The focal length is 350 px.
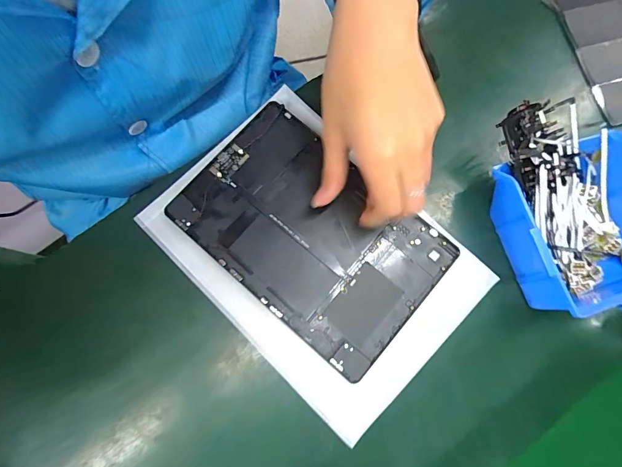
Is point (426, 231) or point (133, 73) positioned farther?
point (426, 231)

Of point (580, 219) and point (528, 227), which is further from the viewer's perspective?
point (580, 219)

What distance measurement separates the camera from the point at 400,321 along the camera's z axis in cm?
32.0

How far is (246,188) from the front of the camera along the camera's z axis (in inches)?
13.53

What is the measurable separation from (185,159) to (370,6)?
0.801 feet

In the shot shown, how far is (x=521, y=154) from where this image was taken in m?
0.304

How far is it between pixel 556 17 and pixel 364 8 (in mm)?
292

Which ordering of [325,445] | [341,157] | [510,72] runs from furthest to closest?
1. [510,72]
2. [325,445]
3. [341,157]

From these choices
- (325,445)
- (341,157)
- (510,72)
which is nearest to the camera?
(341,157)

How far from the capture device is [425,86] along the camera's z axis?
0.818ft

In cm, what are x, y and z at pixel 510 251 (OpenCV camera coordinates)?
(18.4, 1.7, 32.4)

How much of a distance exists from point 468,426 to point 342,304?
150mm

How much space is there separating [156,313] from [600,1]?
581 millimetres

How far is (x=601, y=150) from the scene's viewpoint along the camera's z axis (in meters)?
0.316

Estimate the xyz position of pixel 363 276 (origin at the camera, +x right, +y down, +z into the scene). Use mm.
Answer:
(49, 40, 328)

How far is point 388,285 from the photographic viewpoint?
1.071ft

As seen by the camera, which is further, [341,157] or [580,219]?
[580,219]

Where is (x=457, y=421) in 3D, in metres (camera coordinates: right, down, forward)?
(0.128, 0.164, 0.306)

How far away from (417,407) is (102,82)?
14.67 inches

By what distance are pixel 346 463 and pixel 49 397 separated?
0.271 m

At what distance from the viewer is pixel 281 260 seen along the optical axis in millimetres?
331

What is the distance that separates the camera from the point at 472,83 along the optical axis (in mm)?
367

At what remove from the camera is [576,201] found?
318 millimetres
